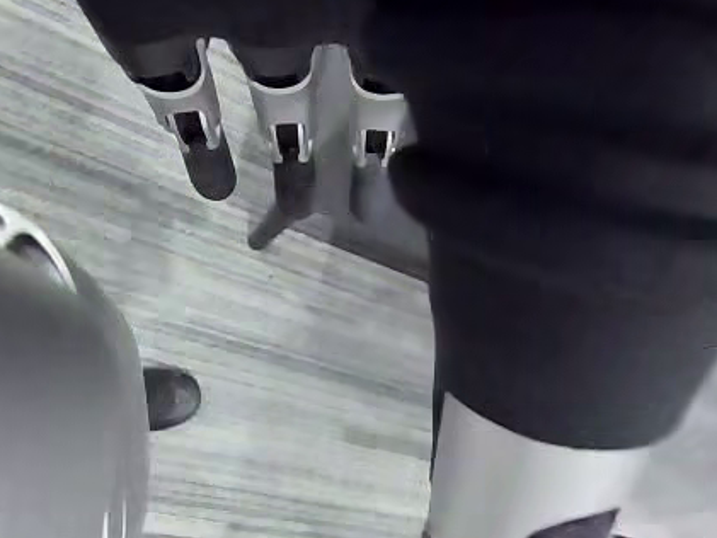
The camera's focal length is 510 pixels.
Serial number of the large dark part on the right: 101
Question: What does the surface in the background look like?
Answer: Pale grey with wood-like streaks

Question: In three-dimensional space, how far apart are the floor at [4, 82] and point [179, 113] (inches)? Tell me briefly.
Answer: About 22.8 inches.

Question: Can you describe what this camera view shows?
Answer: The view looks down at a pale, streaky grey surface, with a large dark shape and a light grey section below it filling the right side. Along the top are three finger-like parts with light grey frames and dark tips. A smooth, rounded grey object with a dark rounded piece beside it is at the left edge.

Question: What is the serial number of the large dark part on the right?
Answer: The serial number of the large dark part on the right is 101.

